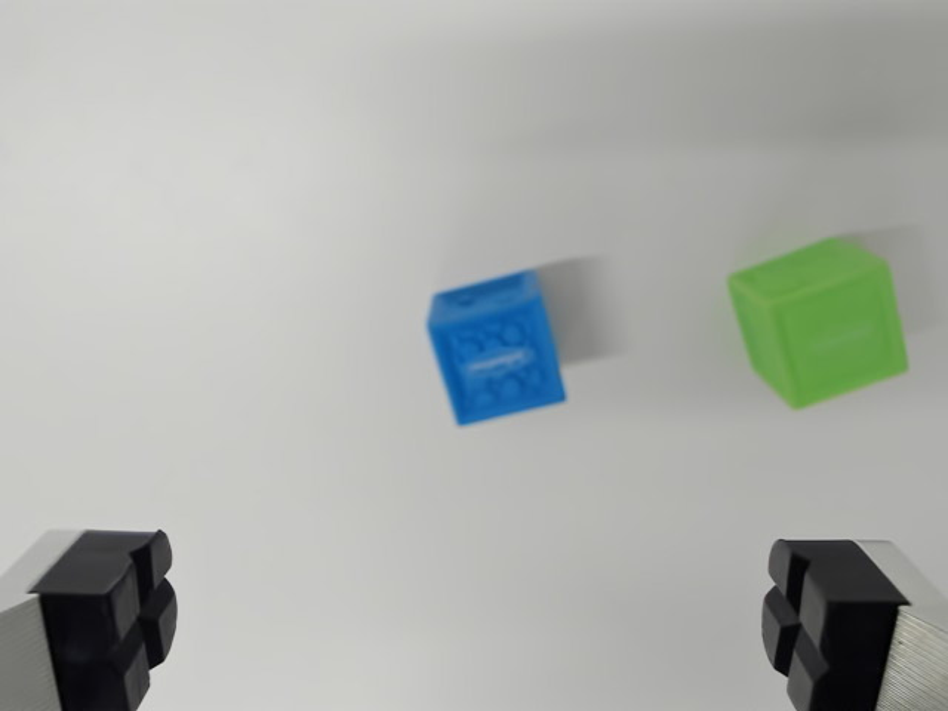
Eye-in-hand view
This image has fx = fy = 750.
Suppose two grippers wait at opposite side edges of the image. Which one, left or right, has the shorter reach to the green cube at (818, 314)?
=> Right
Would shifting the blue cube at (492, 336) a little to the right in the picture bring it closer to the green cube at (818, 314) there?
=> Yes
